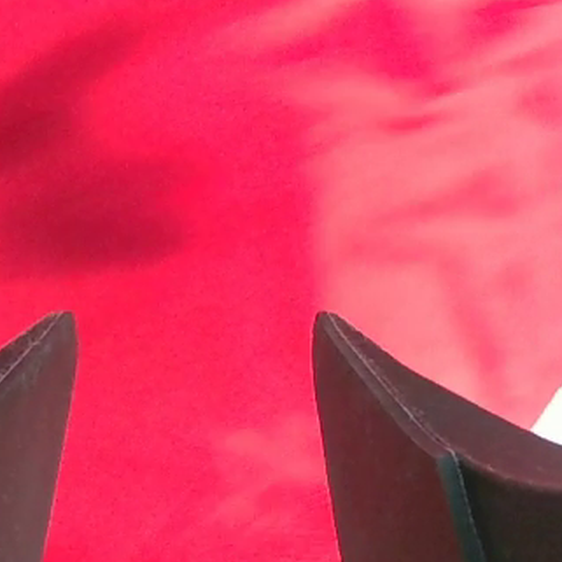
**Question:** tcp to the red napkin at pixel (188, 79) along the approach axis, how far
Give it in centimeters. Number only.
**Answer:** 7.9

